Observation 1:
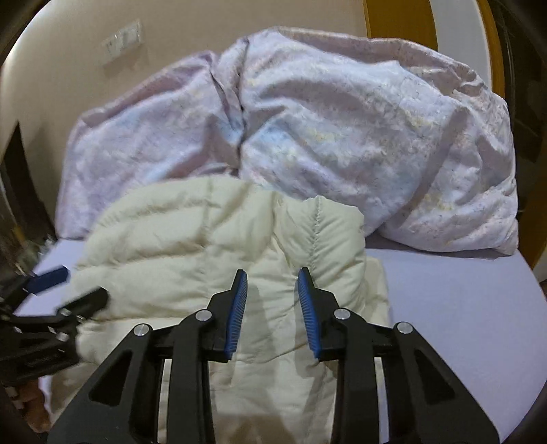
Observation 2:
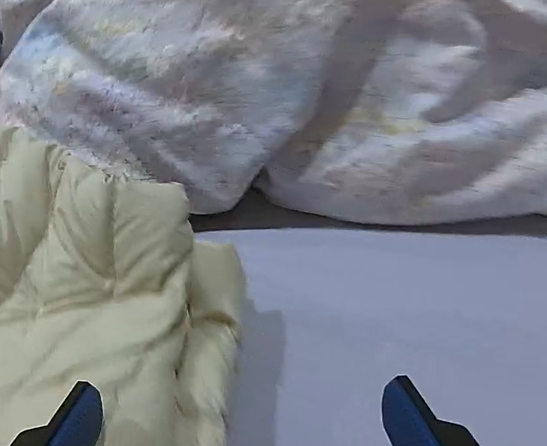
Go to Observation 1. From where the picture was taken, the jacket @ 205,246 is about 13.8cm away.
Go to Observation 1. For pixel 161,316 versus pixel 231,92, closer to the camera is pixel 161,316.
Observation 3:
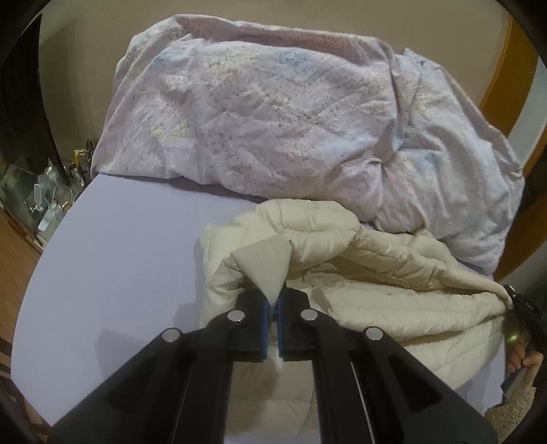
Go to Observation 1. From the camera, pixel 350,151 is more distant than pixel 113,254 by 11.1cm.
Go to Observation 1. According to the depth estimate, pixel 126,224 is 14.9cm from the camera.
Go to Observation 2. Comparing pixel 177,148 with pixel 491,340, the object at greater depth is pixel 177,148.
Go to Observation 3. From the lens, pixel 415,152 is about 31.2cm away.
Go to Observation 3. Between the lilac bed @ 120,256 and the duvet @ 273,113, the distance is 30.4cm.
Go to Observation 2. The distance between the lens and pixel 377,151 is 29.8cm.
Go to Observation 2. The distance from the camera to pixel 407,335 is 23.9cm.
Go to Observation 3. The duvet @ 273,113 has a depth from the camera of 27.5cm.
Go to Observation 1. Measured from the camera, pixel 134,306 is 11.9cm away.
